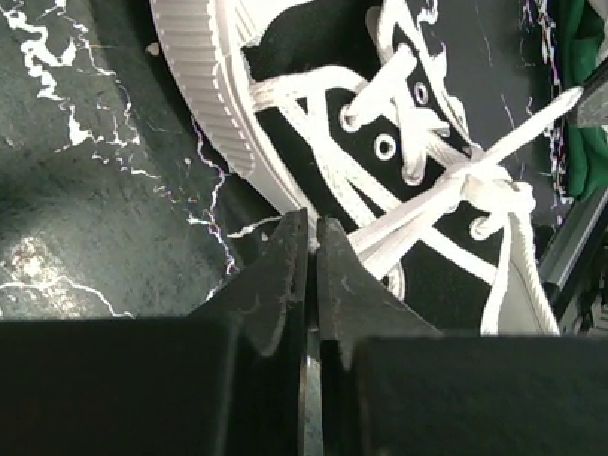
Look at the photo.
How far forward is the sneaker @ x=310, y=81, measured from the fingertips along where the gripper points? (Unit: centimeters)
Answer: approx. 5 centimetres
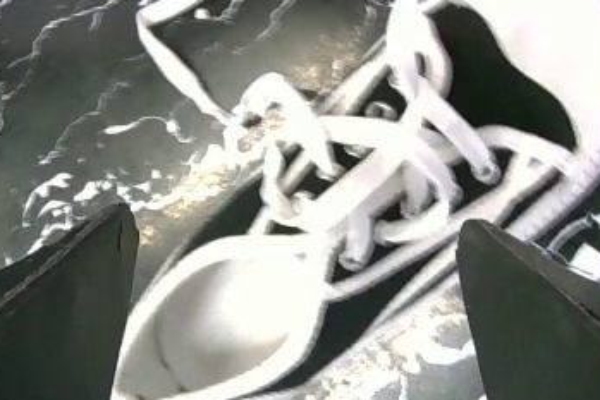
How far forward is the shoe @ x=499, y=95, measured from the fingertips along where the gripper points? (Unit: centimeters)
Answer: approx. 9 centimetres
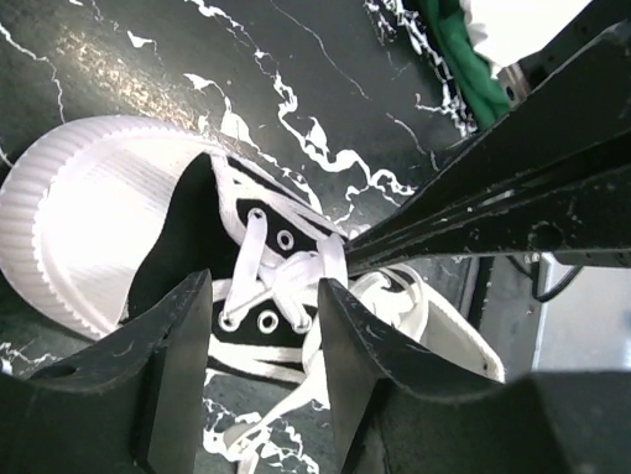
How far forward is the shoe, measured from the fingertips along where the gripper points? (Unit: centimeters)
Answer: approx. 3 centimetres
